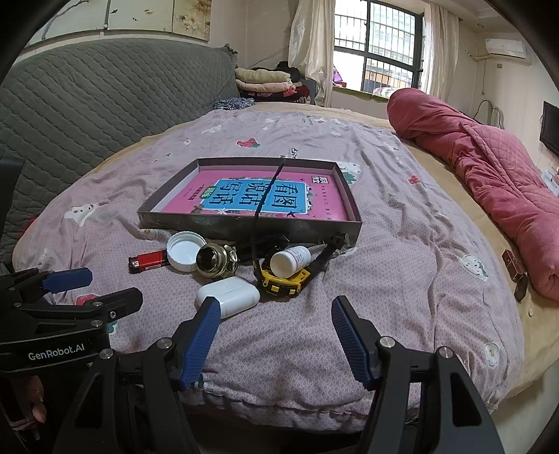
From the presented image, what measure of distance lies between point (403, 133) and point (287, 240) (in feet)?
3.470

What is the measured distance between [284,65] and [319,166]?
262.6cm

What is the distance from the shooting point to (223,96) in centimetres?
134.1

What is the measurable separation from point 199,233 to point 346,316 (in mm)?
223

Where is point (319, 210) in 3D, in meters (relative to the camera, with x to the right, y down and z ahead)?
(0.063, -0.050, 0.313)

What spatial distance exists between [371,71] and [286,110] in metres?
2.633

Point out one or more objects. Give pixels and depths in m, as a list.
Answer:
- yellow-and-black watch [280,280]: 0.206 m
- small white bottle [290,261]: 0.206 m

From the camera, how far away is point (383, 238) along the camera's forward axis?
28.2cm

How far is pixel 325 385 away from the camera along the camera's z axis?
0.145m

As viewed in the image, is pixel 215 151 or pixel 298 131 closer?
pixel 215 151

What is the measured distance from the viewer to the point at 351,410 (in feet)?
0.448

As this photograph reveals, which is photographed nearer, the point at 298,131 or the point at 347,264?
the point at 347,264

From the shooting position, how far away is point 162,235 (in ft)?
0.851

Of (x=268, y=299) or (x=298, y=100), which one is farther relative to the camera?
(x=298, y=100)

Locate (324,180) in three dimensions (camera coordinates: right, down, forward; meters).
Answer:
(0.091, -0.127, 0.402)

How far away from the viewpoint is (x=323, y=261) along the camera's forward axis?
229 mm

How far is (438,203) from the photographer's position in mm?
372

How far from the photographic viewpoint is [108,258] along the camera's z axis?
0.222 m
